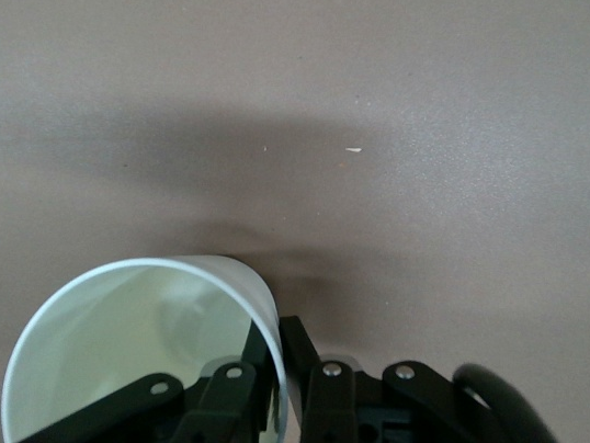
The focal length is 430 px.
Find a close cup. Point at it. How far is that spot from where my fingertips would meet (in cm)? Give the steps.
Where the fingertips would meet: at (280, 336), depth ≈ 16.4 cm
Close cup: at (136, 317), depth ≈ 17.5 cm
Ahead = object depth - fingertip depth = 17.5 - 16.4 = 1.1 cm
Right of the fingertips ≈ -6.0 cm
Down from the fingertips ≈ -0.3 cm
Straight-line distance = sqrt(ahead^2 + right^2 + down^2) = sqrt(1.1^2 + (-6.0)^2 + (-0.3)^2) = 6.1 cm
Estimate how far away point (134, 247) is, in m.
0.195
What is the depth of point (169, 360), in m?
0.187
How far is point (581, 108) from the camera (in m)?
0.178
